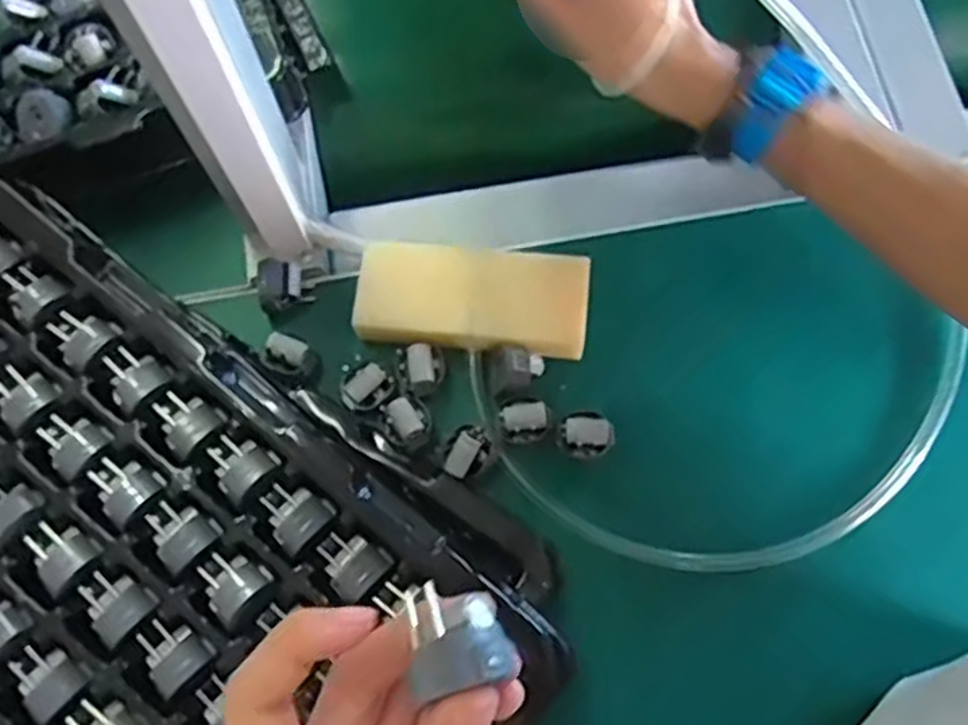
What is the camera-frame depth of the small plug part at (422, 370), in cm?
43.9
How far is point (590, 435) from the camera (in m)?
0.42
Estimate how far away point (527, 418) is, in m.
0.42
